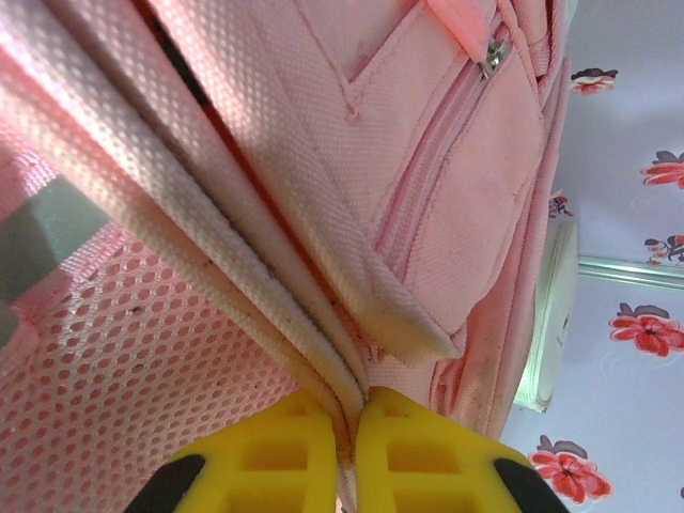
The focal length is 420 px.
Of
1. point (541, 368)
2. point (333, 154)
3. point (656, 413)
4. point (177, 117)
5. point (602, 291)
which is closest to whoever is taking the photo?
point (177, 117)

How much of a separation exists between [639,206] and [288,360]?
692mm

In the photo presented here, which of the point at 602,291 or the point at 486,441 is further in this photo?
the point at 602,291

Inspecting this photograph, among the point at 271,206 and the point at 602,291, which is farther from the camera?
the point at 602,291

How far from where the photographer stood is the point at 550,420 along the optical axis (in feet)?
2.371

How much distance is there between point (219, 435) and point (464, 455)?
0.040 m

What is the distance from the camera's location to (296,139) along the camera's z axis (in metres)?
0.066

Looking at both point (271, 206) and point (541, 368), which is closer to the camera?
point (271, 206)

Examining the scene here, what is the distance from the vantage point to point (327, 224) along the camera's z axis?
0.072m

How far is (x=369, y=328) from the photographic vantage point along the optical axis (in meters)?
0.085

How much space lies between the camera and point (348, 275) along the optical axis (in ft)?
0.253

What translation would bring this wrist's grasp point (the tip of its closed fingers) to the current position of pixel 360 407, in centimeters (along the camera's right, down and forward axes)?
(0.2, -0.1, -1.5)

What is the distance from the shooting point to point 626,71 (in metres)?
0.420

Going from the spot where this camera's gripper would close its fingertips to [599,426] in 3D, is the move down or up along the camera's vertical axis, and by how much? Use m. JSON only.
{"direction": "down", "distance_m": 0.253}

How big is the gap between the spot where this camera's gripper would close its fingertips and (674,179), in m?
0.618

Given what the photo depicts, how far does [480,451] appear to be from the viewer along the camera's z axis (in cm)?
6.5

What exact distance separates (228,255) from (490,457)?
0.164 feet

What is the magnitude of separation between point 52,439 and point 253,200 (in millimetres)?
60

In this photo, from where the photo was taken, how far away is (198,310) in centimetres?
8.2

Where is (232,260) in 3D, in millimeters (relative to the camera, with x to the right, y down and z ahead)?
(-16, 1, 63)

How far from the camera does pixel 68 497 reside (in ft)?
0.266

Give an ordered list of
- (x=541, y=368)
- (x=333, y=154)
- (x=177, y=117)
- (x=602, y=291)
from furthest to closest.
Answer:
1. (x=602, y=291)
2. (x=541, y=368)
3. (x=333, y=154)
4. (x=177, y=117)

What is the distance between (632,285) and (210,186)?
2.908ft

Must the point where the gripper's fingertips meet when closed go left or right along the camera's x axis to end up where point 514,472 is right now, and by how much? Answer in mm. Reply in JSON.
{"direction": "right", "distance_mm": 24}

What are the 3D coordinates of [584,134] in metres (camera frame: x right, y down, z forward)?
(0.299, -0.151, 0.514)

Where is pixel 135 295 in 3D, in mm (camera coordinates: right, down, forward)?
(-38, 7, 76)

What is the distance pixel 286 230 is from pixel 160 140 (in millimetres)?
25
